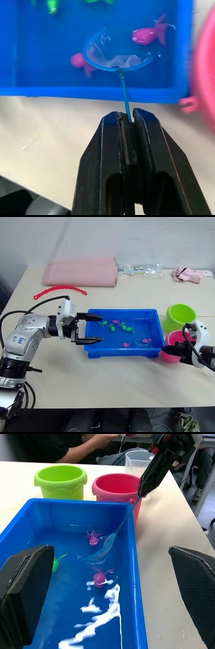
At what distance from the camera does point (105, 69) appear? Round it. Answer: Point (105, 69) sits about 16 cm away.
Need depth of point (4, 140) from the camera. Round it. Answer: I'd estimate 35 cm.
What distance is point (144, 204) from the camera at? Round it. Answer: Roughly 6 cm.
